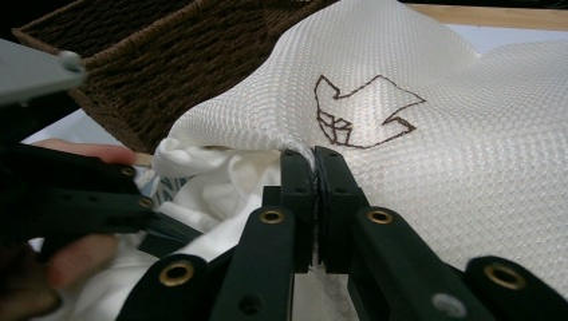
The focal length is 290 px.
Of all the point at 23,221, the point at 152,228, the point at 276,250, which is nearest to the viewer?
the point at 276,250

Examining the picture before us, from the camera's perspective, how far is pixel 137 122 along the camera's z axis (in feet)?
0.728

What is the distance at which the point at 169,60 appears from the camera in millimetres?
220

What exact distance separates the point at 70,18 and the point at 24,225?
37.5 centimetres

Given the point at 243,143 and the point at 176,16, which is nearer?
the point at 243,143

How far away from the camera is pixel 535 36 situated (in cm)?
29.4

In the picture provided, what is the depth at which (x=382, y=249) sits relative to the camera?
0.060 m

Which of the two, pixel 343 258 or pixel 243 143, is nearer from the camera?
pixel 343 258

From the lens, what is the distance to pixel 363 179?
129 mm

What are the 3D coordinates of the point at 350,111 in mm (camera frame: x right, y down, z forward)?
(39, -29, 170)

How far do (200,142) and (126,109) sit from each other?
94 mm

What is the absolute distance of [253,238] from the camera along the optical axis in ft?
0.211

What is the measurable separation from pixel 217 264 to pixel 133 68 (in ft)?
0.622

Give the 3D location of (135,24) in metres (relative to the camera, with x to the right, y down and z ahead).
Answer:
(-0.215, -0.198, 0.421)

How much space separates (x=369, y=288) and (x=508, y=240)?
0.084 m

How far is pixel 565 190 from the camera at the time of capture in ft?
0.394

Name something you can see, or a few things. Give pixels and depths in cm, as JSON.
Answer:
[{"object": "brown stitched emblem", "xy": [365, 111], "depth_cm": 17.1}]

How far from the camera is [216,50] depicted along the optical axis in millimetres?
244
